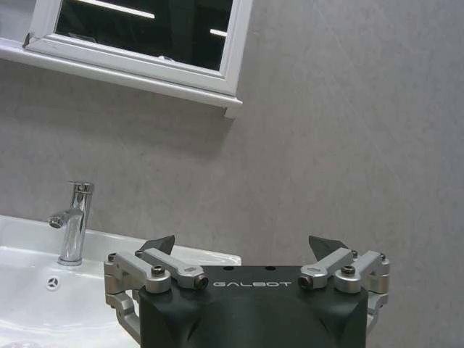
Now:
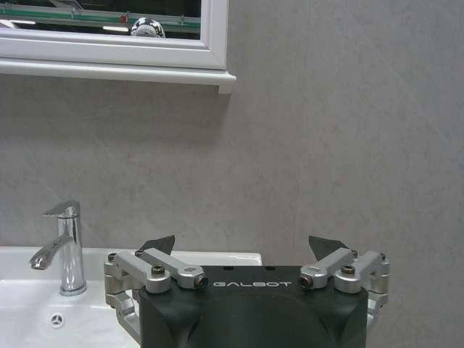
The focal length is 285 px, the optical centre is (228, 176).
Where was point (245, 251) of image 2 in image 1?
[227, 253]
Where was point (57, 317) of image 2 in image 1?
[53, 280]
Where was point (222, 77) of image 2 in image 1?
[231, 100]
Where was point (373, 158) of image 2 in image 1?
[342, 188]
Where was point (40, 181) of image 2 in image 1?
[59, 164]
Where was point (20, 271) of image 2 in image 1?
[22, 241]
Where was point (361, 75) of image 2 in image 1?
[338, 120]
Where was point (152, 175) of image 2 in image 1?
[158, 174]
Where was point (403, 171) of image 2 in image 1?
[366, 202]
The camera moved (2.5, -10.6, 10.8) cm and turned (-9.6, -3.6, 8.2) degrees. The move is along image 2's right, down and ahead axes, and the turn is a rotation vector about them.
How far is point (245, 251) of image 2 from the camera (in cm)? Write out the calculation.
Same point in image 1: (227, 253)
Lens distortion: small
With the camera's turn undone = (227, 253) rotated by (9.6, 3.6, -8.2) degrees = (252, 202)
Parallax in y = 202 - 251 = -49 px
Pixels from centre = 202 - 176 = 26 px
Depth = (focal length * move down - pixels from centre * move ahead) / parallax = (285 * (-10.6) - 26 * 10.8) / (-49) = (-3021 - 280.8) / (-49) = -3301.8 / (-49) = 67.4 cm
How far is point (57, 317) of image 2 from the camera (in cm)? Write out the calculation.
Same point in image 1: (53, 280)
Lens distortion: small
With the camera's turn undone = (53, 280) rotated by (9.6, 3.6, -8.2) degrees = (96, 247)
Parallax in y = 247 - 317 = -70 px
Pixels from centre = 247 - 176 = 71 px
Depth = (focal length * move down - pixels from centre * move ahead) / parallax = (285 * (-10.6) - 71 * 10.8) / (-70) = (-3021 - 766.8) / (-70) = -3787.8 / (-70) = 54.1 cm
